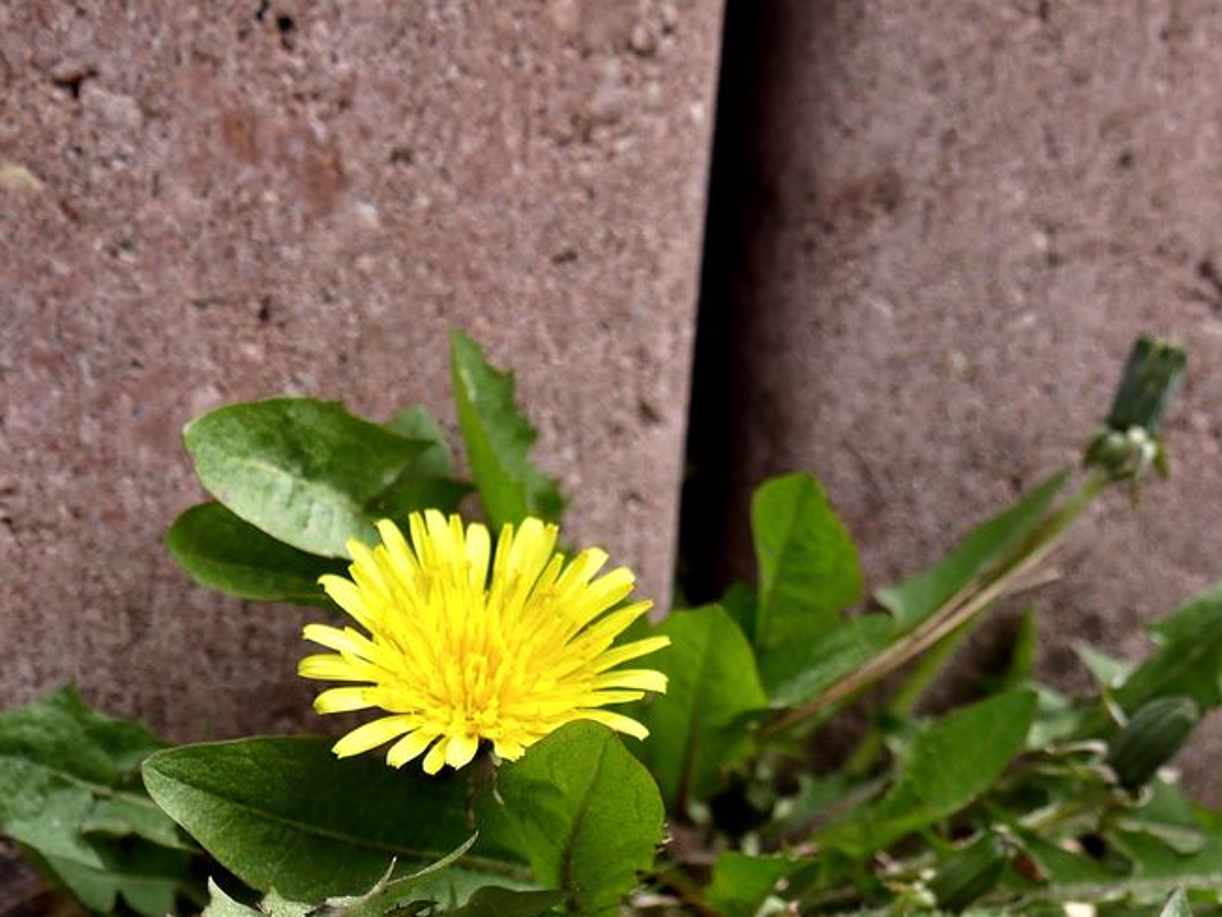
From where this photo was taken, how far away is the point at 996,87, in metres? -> 0.333
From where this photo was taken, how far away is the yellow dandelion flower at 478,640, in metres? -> 0.265
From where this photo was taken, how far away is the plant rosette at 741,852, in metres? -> 0.304
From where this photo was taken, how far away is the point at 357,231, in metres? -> 0.304
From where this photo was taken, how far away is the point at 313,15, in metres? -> 0.296
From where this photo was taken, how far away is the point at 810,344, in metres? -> 0.339
